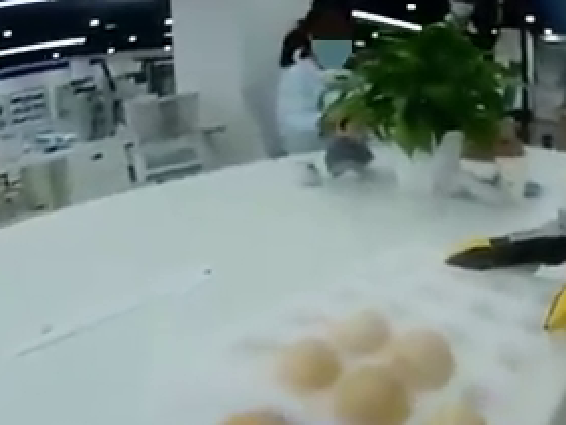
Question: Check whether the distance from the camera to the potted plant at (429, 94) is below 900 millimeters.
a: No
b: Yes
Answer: b: Yes

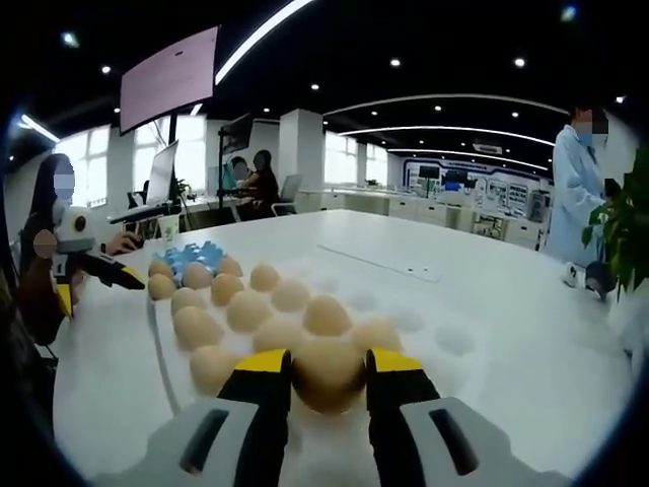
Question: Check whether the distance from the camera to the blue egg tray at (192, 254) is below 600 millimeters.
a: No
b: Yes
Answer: b: Yes

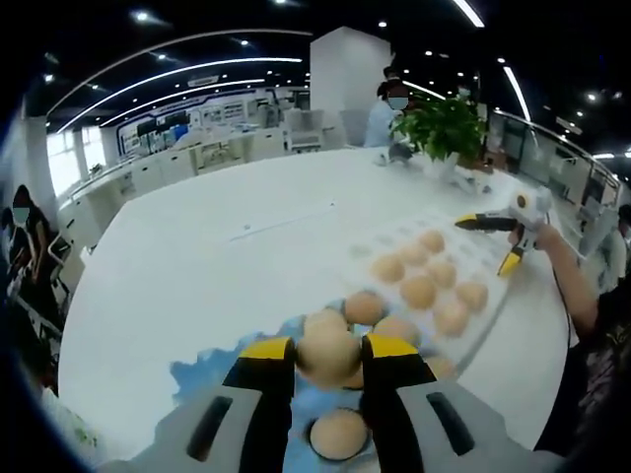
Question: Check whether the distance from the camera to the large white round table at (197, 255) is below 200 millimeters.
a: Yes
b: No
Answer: b: No

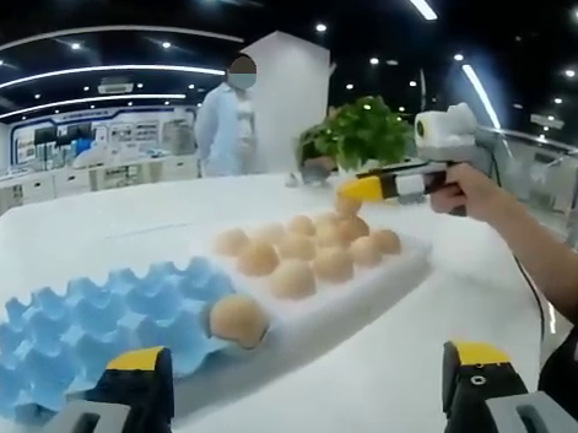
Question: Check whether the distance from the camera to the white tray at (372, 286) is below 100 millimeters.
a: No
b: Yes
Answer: a: No

